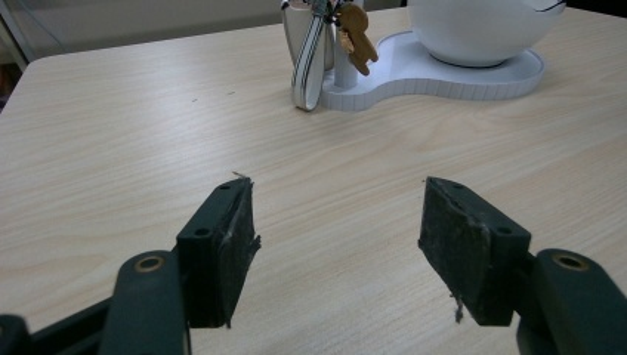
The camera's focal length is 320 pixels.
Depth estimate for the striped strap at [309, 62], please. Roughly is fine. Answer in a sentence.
The z-distance from the camera to the striped strap at [309, 62] is 246 mm.
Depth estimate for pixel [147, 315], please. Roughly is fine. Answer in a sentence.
The z-distance from the camera to pixel [147, 315] is 53 mm.
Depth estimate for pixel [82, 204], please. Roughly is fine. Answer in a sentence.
The z-distance from the camera to pixel [82, 204] is 182 mm.
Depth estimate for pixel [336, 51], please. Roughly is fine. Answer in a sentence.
The z-distance from the camera to pixel [336, 51] is 262 mm.
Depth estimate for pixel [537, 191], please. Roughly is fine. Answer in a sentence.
The z-distance from the camera to pixel [537, 191] is 192 mm.
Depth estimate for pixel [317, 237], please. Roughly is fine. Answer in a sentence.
The z-distance from the camera to pixel [317, 237] is 165 mm.
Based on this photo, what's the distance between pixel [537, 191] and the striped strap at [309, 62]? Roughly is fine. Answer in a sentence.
Taking depth into account, pixel [537, 191] and the striped strap at [309, 62] are 177 mm apart.
